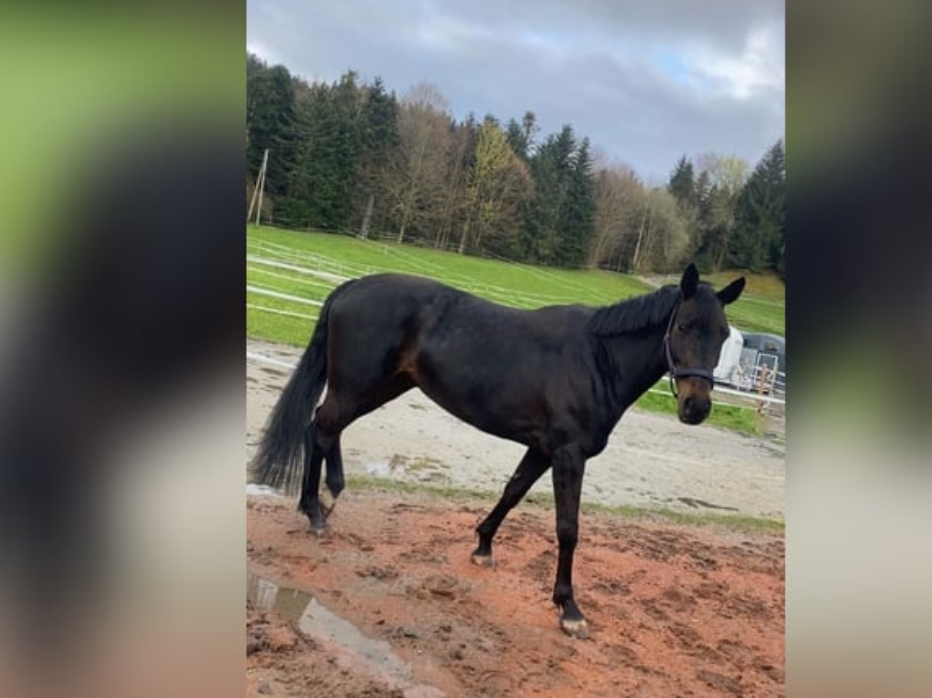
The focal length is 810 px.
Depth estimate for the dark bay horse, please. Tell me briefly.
I'd say 4.30 m.
